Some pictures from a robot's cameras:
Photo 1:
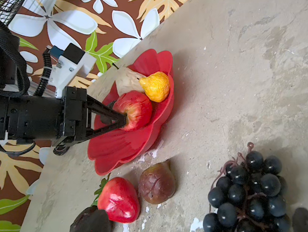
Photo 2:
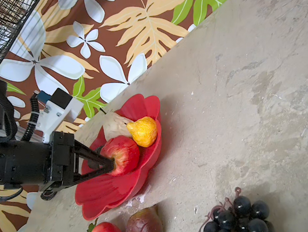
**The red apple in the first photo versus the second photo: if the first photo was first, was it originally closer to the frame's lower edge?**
No

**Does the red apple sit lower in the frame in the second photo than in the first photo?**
Yes

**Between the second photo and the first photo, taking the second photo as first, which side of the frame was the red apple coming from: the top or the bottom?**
The bottom

